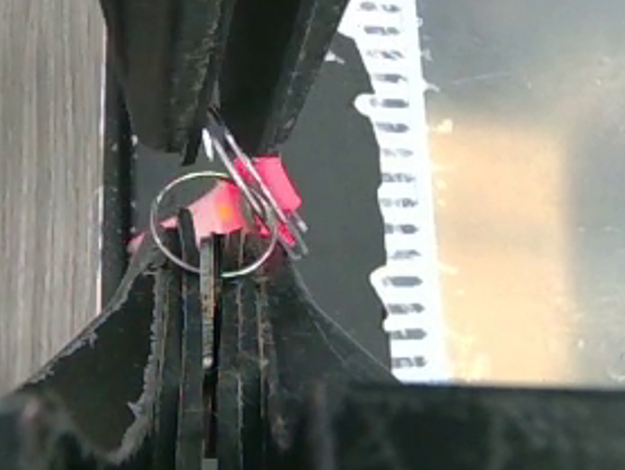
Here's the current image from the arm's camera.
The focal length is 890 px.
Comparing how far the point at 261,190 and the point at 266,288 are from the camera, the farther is the point at 261,190.
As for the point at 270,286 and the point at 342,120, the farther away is the point at 342,120.
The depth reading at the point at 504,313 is 382 mm.
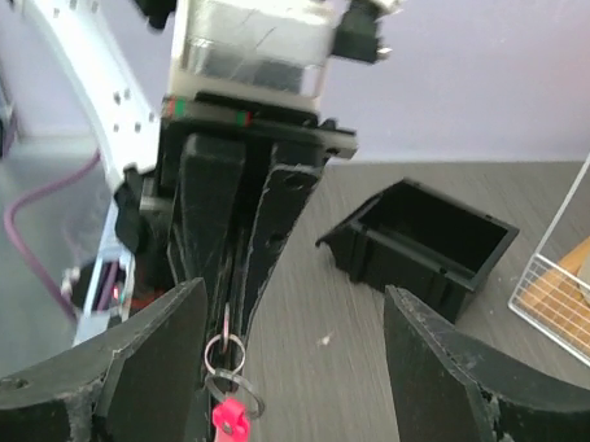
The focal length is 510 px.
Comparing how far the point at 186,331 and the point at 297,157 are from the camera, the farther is the point at 297,157.
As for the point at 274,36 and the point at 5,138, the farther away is the point at 5,138.
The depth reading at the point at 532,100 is 773 mm.
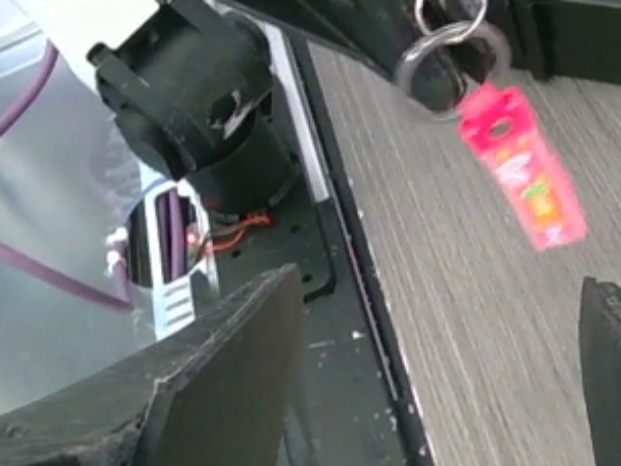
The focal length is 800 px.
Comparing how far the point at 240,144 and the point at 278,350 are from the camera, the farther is the point at 240,144.
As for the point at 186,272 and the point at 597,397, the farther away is the point at 186,272.
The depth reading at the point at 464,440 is 397 mm.
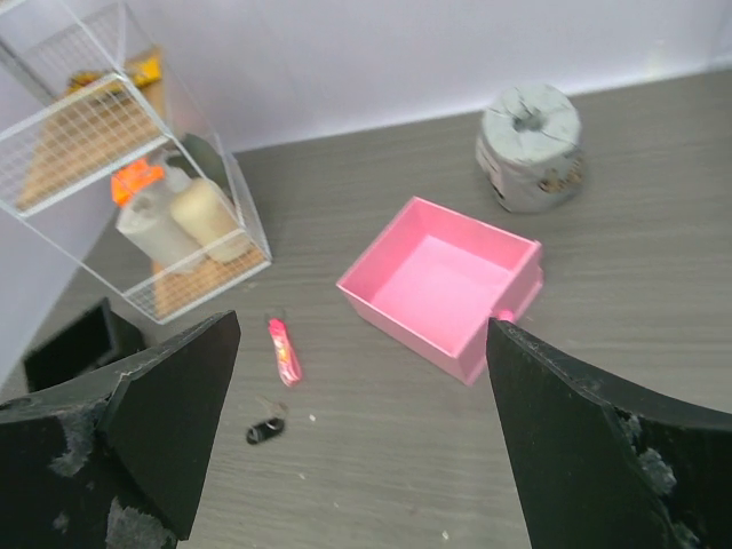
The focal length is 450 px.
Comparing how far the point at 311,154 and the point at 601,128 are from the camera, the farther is the point at 311,154.
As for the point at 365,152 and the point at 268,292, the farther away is the point at 365,152.
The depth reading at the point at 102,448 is 75 mm.
